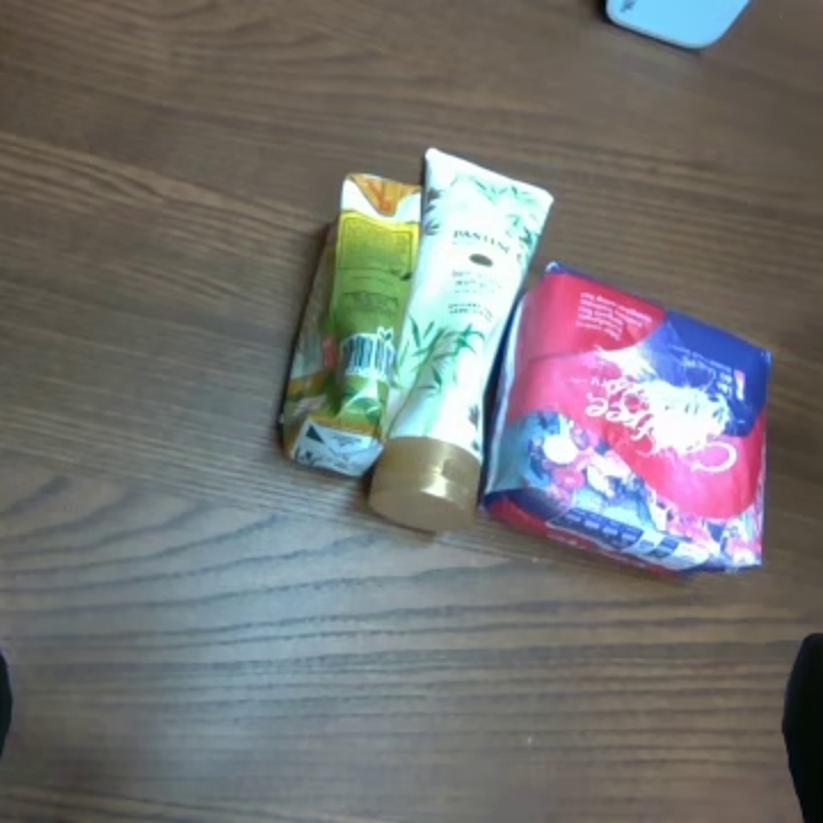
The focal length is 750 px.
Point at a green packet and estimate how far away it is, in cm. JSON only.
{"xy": [344, 357], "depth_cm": 31.2}
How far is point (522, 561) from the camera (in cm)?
36.9
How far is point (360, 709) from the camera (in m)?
0.328
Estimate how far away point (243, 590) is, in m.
0.329
